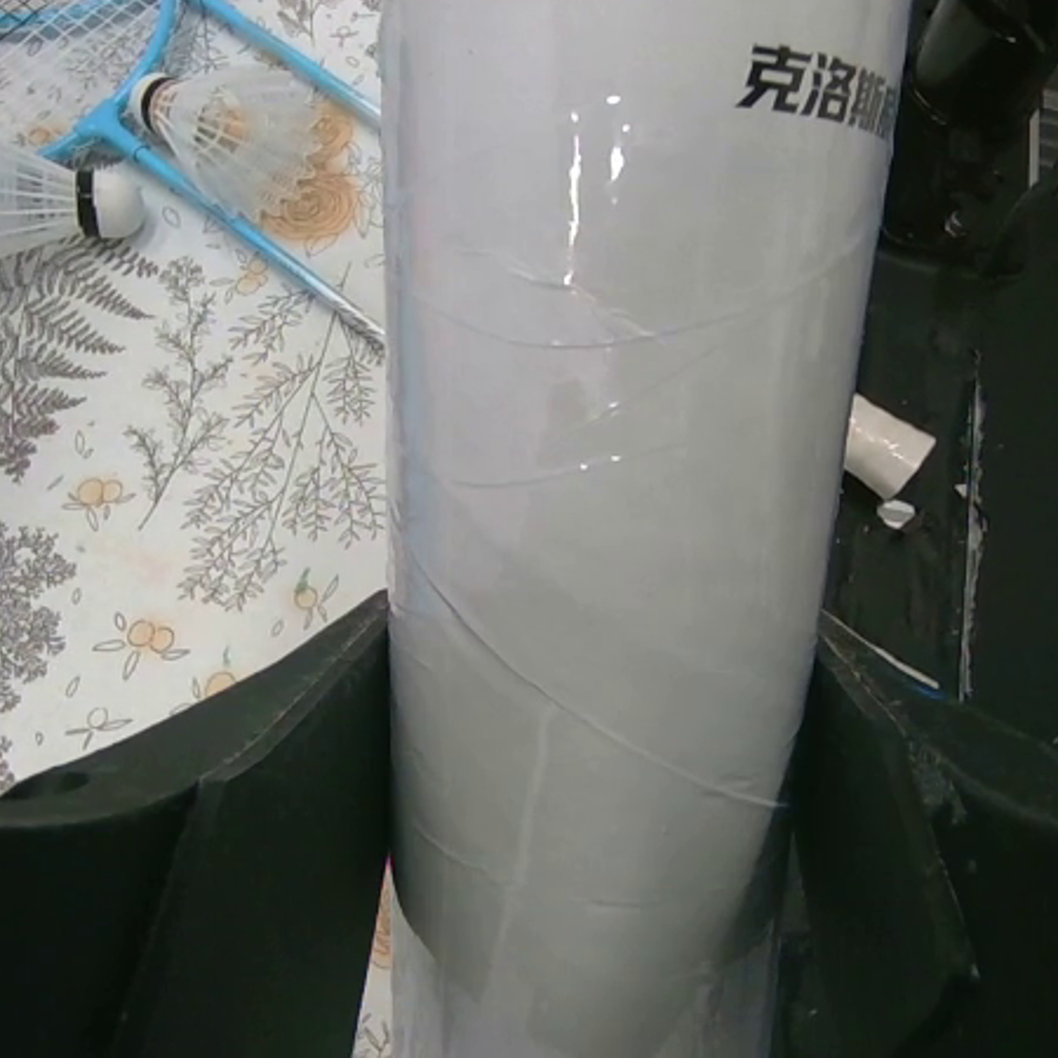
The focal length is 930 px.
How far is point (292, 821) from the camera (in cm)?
9.3
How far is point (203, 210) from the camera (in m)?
0.40
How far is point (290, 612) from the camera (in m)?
0.34
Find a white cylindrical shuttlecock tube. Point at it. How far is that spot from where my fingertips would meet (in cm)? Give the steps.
Where the fingertips would meet: at (593, 614), depth ≈ 14.9 cm
White cylindrical shuttlecock tube: at (638, 118), depth ≈ 8.2 cm
Ahead = object depth − fingertip depth = 8.2 − 14.9 = -6.7 cm
Right of the fingertips ≈ 0.5 cm
Down from the fingertips ≈ -5.2 cm
Straight-line distance = √(ahead² + right² + down²) = √((-6.7)² + 0.5² + (-5.2)²) = 8.5 cm
